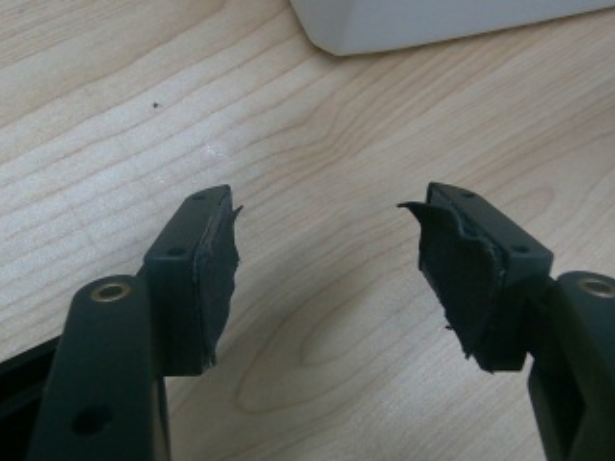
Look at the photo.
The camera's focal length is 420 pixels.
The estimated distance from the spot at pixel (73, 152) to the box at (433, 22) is twelve centimetres.
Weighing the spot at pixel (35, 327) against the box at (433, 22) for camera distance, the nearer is the spot at pixel (35, 327).
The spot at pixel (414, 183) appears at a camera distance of fourteen centimetres.
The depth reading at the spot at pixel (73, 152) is thirteen centimetres.
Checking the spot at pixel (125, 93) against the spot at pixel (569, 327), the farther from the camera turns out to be the spot at pixel (125, 93).
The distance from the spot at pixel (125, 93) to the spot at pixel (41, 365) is ten centimetres.
